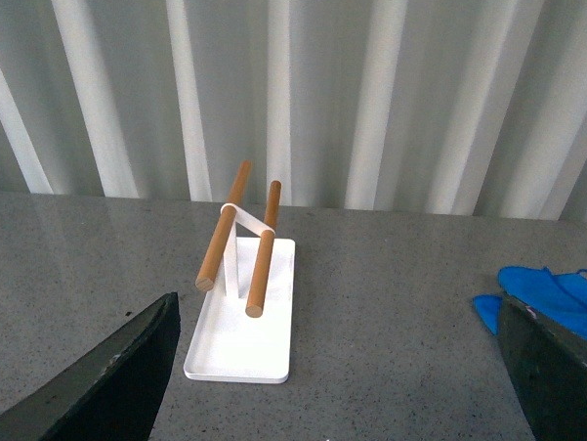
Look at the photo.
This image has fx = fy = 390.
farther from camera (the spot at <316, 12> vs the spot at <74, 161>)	The spot at <74, 161>.
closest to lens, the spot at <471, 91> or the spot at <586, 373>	The spot at <586, 373>.
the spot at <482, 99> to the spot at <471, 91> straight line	0.8 inches.
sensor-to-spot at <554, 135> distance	24.4 inches.
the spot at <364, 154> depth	25.6 inches.
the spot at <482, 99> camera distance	23.2 inches.
